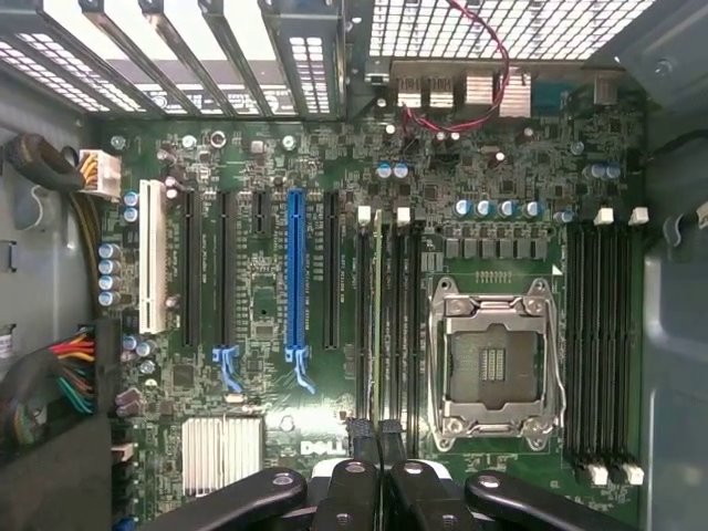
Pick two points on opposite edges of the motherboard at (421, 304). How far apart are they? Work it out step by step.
Actual size ~ 31.7 cm
Opposite edges: (101, 302), (641, 306)
Size in the image = sqrt((641 - 101)**2 + (306 - 302)**2) = 540 px
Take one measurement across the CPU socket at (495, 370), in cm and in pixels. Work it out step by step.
Actual size ~ 8.3 cm
Opposite edges: (495, 295), (496, 436)
Size in the image = sqrt((496 - 495)**2 + (436 - 295)**2) = 141 px
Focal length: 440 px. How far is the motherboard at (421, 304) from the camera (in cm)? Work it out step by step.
Distance = focal length * actual size / size in the image = 440 * 31.7 / 540 = 25.8 cm
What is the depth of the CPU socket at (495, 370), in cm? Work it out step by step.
Distance = focal length * actual size / size in the image = 440 * 8.3 / 141 = 25.9 cm
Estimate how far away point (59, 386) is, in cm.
22.0
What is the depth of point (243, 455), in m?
0.250
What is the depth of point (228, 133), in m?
0.256
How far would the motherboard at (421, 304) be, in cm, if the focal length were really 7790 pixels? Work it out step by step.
Distance = focal length * actual size / size in the image = 7790 * 31.7 / 540 = 457.3 cm
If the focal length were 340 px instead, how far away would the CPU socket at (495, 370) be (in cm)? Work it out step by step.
Distance = focal length * actual size / size in the image = 340 * 8.3 / 141 = 20.0 cm
